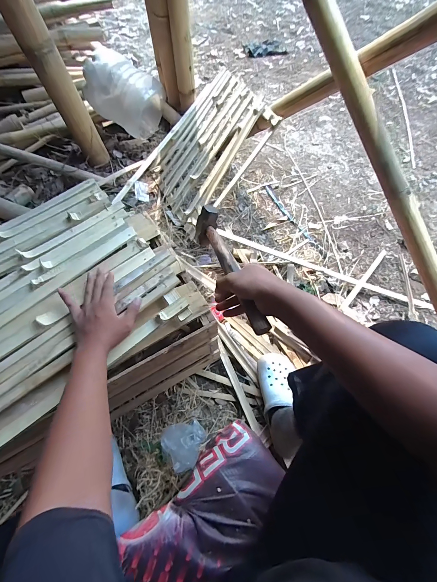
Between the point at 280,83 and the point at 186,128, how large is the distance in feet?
2.766

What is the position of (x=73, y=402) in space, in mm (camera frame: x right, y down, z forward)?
(-210, 162, 388)

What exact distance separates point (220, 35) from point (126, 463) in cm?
239.2

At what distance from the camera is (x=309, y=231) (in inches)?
43.33

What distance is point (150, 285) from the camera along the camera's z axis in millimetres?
571

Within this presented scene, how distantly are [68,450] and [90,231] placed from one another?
48.3 centimetres

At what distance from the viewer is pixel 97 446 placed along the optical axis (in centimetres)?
35.4

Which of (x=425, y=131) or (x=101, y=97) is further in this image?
(x=425, y=131)

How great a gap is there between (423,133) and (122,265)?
66.49 inches

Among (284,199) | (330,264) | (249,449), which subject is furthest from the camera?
(284,199)

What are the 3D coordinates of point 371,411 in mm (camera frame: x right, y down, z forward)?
(186, 146, 324)

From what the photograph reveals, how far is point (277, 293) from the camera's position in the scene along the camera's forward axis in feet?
1.220

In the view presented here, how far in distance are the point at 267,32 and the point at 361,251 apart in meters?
1.784

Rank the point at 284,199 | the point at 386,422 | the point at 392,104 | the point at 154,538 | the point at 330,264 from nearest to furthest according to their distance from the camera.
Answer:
the point at 386,422 < the point at 154,538 < the point at 330,264 < the point at 284,199 < the point at 392,104

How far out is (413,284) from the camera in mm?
987

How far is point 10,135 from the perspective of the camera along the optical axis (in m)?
1.071

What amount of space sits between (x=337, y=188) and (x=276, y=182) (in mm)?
283

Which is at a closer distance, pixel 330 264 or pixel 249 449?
pixel 249 449

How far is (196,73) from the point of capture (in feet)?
5.276

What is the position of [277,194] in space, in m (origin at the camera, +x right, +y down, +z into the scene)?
(0.262, -0.424, 1.177)

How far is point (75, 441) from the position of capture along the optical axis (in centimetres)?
33.5

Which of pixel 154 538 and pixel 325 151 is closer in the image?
pixel 154 538

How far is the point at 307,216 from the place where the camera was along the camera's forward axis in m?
1.139
